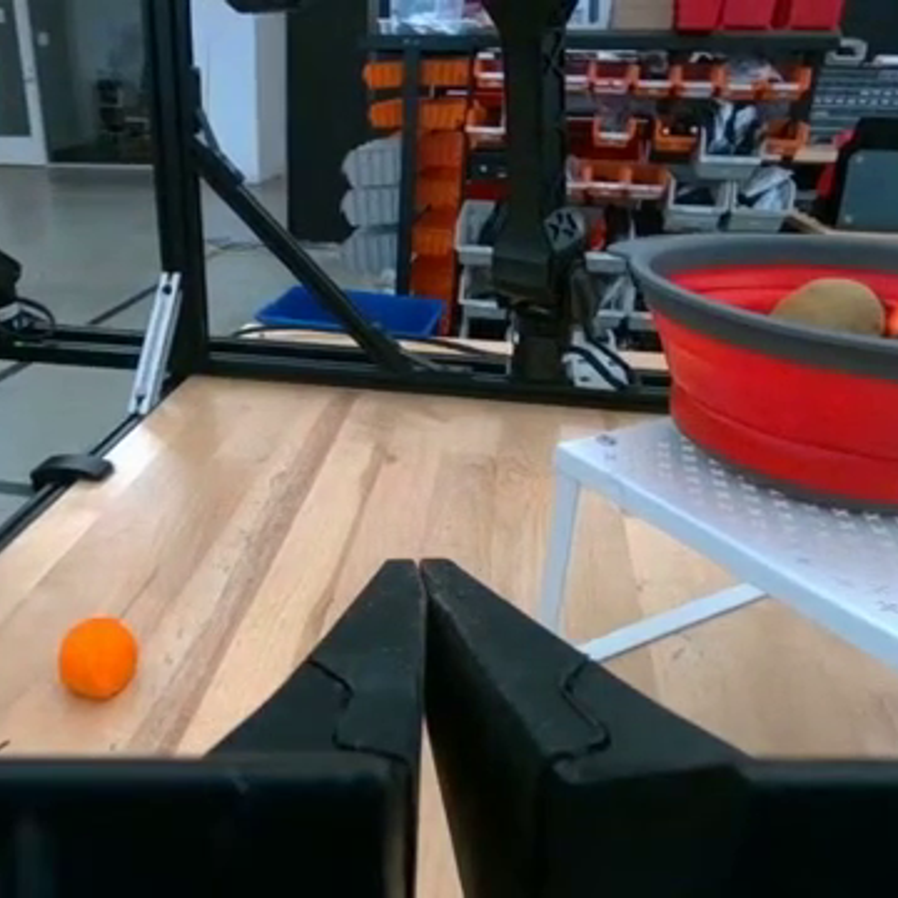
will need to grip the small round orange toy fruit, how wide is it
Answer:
Something like 3.9 centimetres.
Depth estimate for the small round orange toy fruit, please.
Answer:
Looks like 41.8 centimetres.
